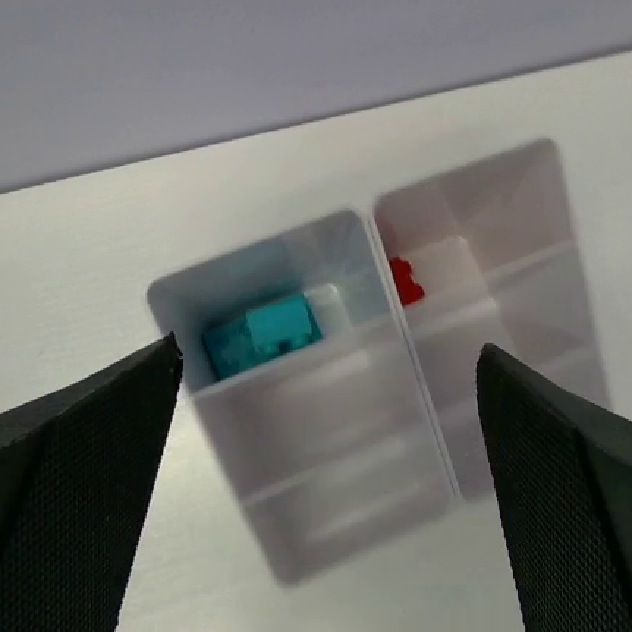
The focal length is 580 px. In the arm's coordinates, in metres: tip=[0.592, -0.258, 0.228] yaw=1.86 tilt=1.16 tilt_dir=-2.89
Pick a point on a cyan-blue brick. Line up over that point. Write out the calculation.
Cyan-blue brick: at (263, 335)
Going straight down, the gripper lands at: (310, 406)
Gap right in the picture ≈ -0.027 m
Gap up in the picture ≈ 0.033 m
Picture right, in the arm's axes = (cos(yaw), sin(yaw)) = (cos(1.86), sin(1.86)) = (-0.285, 0.958)
Picture up, in the arm's axes = (-sin(yaw), cos(yaw)) = (-0.958, -0.285)
Move = gap right * picture right + gap up * picture up = -0.027 * (-0.285, 0.958) + 0.033 * (-0.958, -0.285) = (-0.024, -0.035) m
Goal = tip + move = (0.592, -0.258) + (-0.024, -0.035) = (0.568, -0.293) m
Distance to move = sqrt((-0.024)^2 + (-0.035)^2) = 0.042 m
Lined up to begin with (within 0.02 m)? 0.042 >= 0.02, so no
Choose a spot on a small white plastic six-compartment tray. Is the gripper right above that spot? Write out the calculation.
Small white plastic six-compartment tray: at (336, 530)
Going straight down, the gripper lands at: (310, 406)
Gap right in the picture ≈ 0.017 m
Gap up in the picture ≈ -0.071 m
Picture right, in the arm's axes = (cos(yaw), sin(yaw)) = (cos(1.86), sin(1.86)) = (-0.285, 0.958)
Picture up, in the arm's axes = (-sin(yaw), cos(yaw)) = (-0.958, -0.285)
Move = gap right * picture right + gap up * picture up = 0.017 * (-0.285, 0.958) + (-0.071) * (-0.958, -0.285) = (0.063, 0.037) m
Goal = tip + move = (0.592, -0.258) + (0.063, 0.037) = (0.655, -0.221) m
Distance to move = sqrt(0.063^2 + 0.037^2) = 0.073 m
Lined up (within 0.02 m)? 0.073 >= 0.02, so no
